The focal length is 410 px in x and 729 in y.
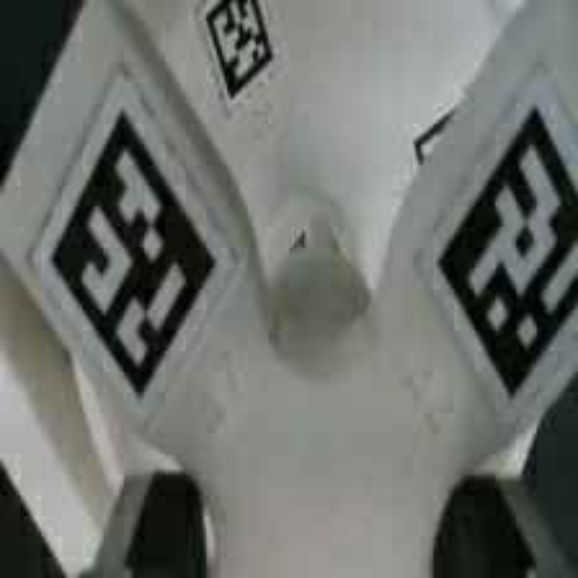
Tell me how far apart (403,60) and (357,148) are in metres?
0.02

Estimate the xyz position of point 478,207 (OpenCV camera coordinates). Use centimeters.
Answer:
(2.3, -0.5, 5.2)

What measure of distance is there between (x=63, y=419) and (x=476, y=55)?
6.91 inches

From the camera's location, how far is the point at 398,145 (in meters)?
0.14

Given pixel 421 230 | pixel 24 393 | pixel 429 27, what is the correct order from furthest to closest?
pixel 24 393
pixel 429 27
pixel 421 230

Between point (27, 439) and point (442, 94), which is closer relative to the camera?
point (442, 94)

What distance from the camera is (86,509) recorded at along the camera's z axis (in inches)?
6.69

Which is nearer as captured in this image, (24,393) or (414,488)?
(414,488)

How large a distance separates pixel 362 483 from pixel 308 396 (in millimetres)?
11

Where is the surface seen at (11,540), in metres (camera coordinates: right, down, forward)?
(-0.142, 0.073, 0.204)

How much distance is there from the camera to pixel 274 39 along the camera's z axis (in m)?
0.13

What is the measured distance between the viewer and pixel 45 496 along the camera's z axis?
0.551 feet

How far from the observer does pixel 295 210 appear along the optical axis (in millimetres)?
138

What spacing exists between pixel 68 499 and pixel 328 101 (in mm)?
138

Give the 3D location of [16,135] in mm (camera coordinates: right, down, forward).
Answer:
(-116, -35, 172)

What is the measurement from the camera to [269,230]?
139 millimetres

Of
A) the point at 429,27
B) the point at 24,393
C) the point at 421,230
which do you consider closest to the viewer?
the point at 421,230

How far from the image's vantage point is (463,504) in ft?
0.20

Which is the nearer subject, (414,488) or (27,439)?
(414,488)

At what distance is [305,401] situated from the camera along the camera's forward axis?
0.187 ft

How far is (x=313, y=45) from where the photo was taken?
13.3 centimetres
